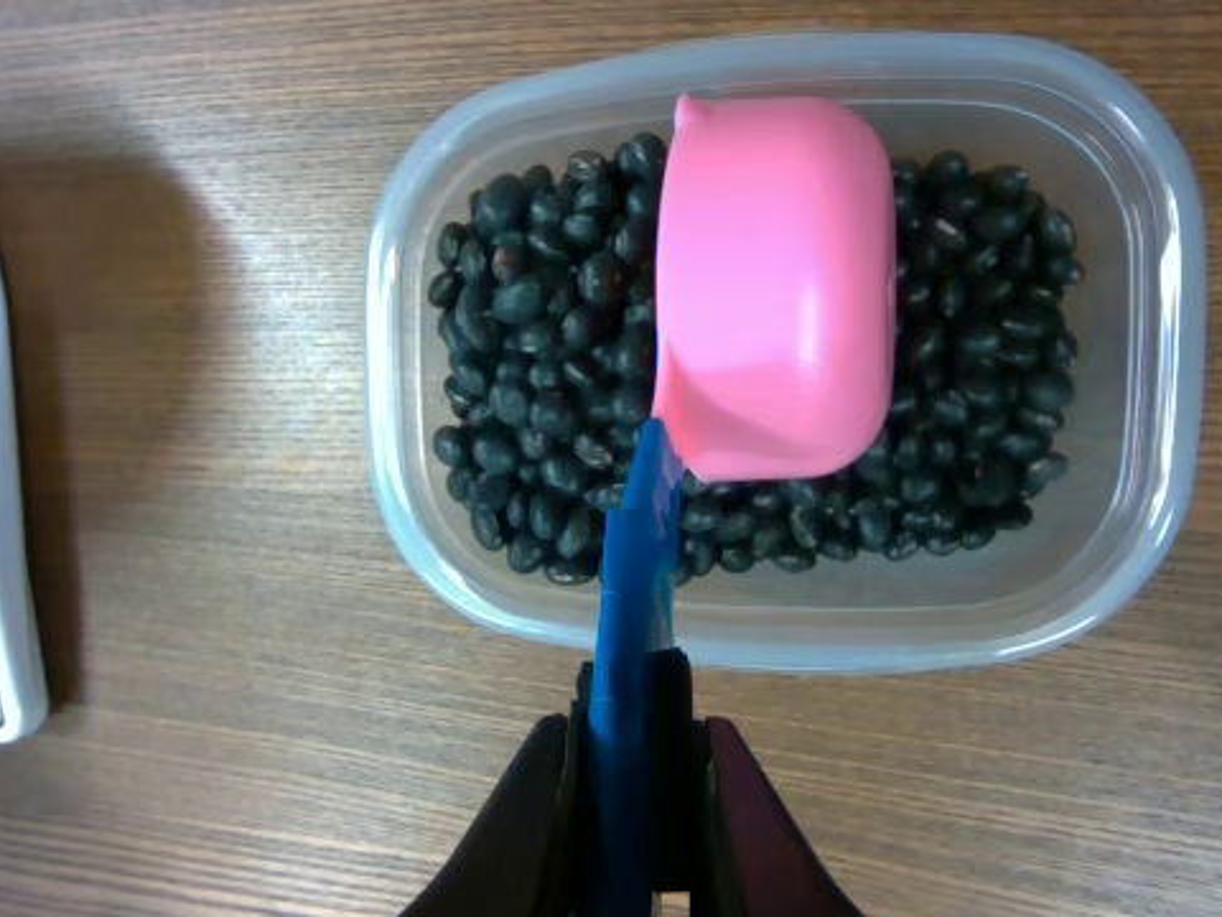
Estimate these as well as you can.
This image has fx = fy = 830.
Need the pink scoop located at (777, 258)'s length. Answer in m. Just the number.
0.066

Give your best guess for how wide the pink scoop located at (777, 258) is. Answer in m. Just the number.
0.041

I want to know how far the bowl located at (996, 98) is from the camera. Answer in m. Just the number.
0.149

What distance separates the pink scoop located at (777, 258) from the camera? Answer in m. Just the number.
0.137

